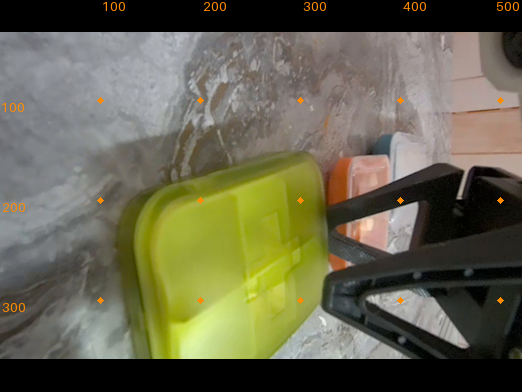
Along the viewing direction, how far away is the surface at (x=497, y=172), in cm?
Maybe 17.7 centimeters.

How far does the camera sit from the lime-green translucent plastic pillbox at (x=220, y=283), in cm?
About 11.1 centimeters from the camera.

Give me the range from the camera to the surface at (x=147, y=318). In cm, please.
Roughly 10.0 centimeters.

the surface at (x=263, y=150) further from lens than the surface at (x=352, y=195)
no

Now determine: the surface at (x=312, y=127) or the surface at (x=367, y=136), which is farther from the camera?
The surface at (x=367, y=136) is deeper.

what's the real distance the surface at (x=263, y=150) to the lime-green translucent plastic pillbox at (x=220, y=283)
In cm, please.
They're about 6.7 centimeters apart.

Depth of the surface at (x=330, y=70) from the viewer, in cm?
About 20.6 centimeters from the camera.

